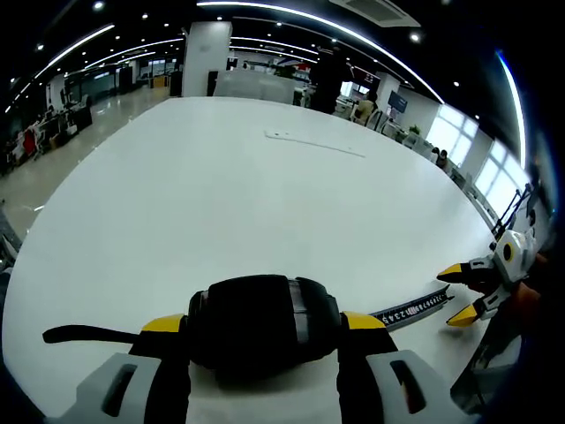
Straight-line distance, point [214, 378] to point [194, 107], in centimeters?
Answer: 74.2 centimeters.
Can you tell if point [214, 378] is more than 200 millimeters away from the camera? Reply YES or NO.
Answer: NO.
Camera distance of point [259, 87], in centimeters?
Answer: 87.4 centimeters.
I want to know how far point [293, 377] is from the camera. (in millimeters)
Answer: 109 millimeters.
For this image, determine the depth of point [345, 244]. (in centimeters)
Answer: 21.5 centimeters.
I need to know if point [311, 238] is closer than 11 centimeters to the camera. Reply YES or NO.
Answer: NO.
